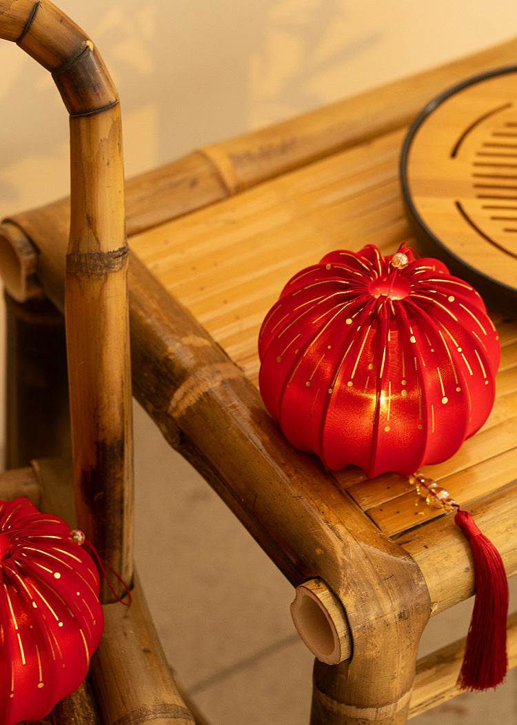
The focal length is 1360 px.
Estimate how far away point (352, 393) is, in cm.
82.1
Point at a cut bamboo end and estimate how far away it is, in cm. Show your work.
Location: (321, 622)
Edges: (304, 582), (339, 662)
Size in pixels = √((339 - 304)² + (662 - 582)²) = 87 px
Actual size ≈ 5.1 cm
Depth = focal length · actual size / size in pixels = 1360 · 5.1 / 87 = 79.7 cm
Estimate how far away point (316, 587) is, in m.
0.797
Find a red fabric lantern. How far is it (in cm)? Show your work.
Location: (378, 360)
Edges: (258, 347), (493, 373)
Size in pixels = √((493 - 258)² + (373 - 347)²) = 236 px
Actual size ≈ 14.5 cm
Depth = focal length · actual size / size in pixels = 1360 · 14.5 / 236 = 83.6 cm
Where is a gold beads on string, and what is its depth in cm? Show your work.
Location: (432, 492)
Edges: (410, 475), (454, 508)
Size in pixels = √((454 - 410)² + (508 - 475)²) = 55 px
Actual size ≈ 3.5 cm
Depth = focal length · actual size / size in pixels = 1360 · 3.5 / 55 = 86.5 cm
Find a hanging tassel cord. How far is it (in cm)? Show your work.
Location: (485, 599)
Edges: (435, 481), (498, 683)
Size in pixels = √((498 - 435)² + (683 - 481)²) = 212 px
Actual size ≈ 13.2 cm
Depth = focal length · actual size / size in pixels = 1360 · 13.2 / 212 = 84.7 cm
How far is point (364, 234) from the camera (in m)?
1.082
